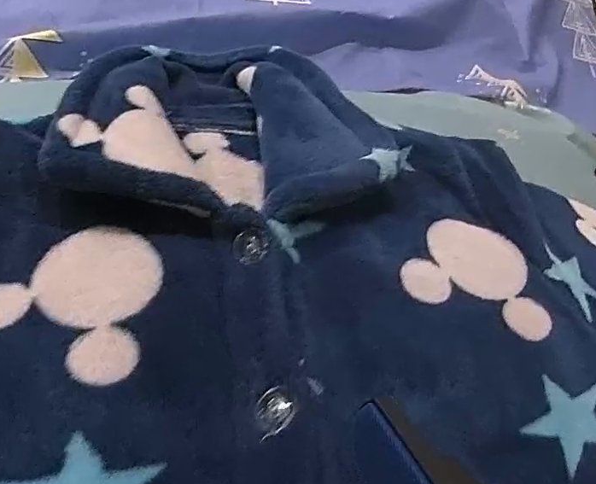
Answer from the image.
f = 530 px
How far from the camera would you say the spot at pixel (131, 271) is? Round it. 22cm
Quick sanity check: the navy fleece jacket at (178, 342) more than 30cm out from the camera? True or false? false
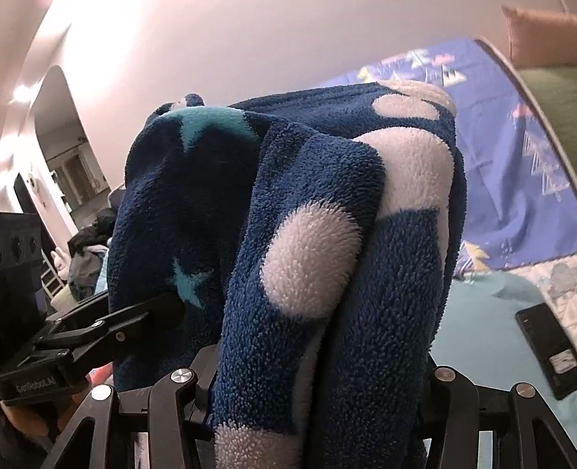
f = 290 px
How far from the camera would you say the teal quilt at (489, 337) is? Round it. 30cm
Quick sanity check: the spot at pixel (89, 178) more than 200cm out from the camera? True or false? true
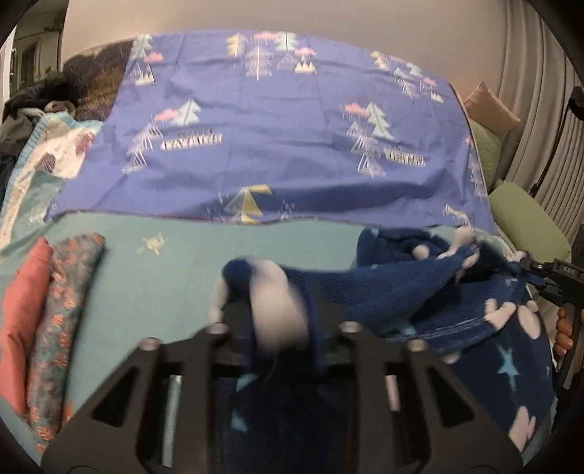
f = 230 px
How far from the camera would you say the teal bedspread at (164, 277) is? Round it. 20cm
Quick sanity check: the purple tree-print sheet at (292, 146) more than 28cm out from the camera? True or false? true
